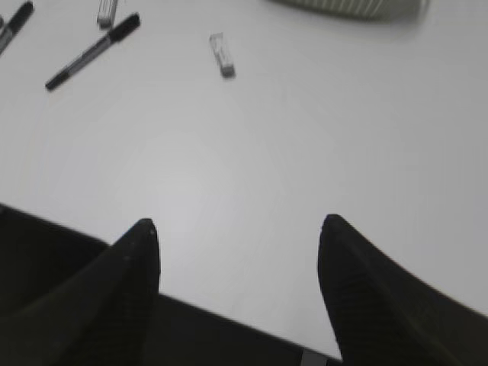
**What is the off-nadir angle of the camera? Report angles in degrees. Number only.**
25

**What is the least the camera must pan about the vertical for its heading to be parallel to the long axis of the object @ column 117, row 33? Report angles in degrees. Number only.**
37

